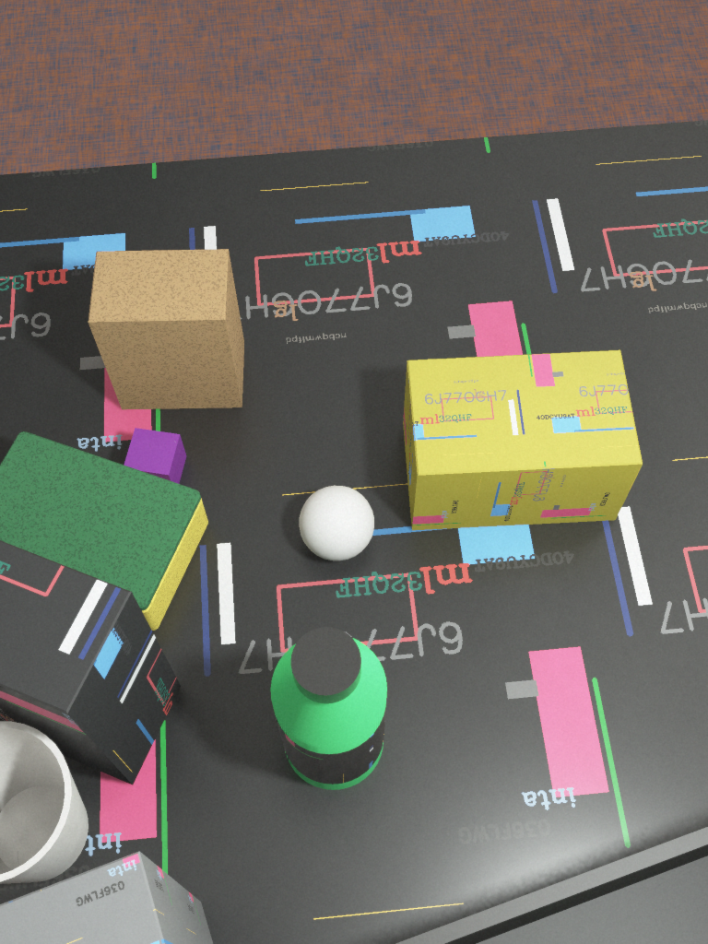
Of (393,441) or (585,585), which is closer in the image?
(585,585)

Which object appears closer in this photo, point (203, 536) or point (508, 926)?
point (508, 926)

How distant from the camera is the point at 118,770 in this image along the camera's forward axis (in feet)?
1.791

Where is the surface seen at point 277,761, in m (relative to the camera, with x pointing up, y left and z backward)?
(-0.154, 0.040, -0.583)

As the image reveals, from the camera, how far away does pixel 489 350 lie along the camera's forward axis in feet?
2.300

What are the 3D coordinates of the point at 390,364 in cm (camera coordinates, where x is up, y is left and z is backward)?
(6.8, -2.3, -69.7)

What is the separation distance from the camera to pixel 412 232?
74.5cm

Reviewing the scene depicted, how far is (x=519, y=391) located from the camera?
60.2 centimetres

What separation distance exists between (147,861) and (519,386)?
32.0 centimetres

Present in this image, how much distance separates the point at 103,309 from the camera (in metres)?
0.601

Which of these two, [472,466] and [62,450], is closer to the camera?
[472,466]

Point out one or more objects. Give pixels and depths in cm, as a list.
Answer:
- sponge [100,518]: 60.6 cm

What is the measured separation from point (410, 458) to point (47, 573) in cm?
22.7

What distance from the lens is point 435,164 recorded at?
0.773m

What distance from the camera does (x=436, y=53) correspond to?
1710mm

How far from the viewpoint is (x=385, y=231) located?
0.746 meters

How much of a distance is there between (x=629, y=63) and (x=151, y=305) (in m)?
1.335

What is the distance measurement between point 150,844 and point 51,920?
7.06 inches
